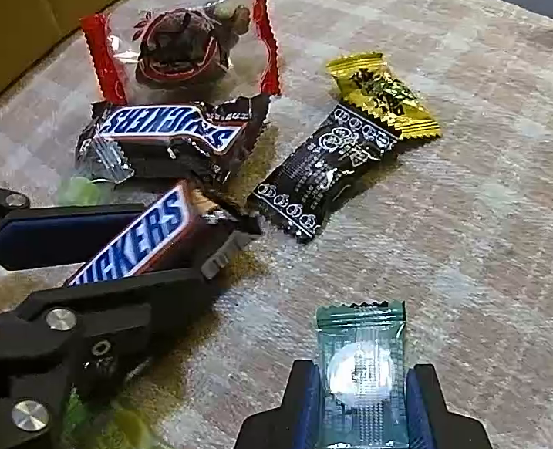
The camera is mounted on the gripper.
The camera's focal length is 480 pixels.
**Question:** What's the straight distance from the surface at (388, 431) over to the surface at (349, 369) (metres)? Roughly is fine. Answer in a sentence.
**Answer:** A string stretched from the surface at (388, 431) to the surface at (349, 369) would measure 0.02 m.

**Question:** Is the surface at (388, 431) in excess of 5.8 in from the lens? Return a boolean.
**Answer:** False

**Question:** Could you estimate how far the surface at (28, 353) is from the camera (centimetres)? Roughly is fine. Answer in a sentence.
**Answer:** The distance from the camera to the surface at (28, 353) is 9 cm.

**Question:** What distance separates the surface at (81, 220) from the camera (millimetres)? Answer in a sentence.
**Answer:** The z-distance from the camera to the surface at (81, 220) is 138 mm.

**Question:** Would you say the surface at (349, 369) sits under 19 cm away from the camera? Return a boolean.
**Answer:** True

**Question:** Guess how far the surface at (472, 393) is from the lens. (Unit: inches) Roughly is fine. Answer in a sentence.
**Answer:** In camera coordinates, the surface at (472, 393) has a depth of 5 in.

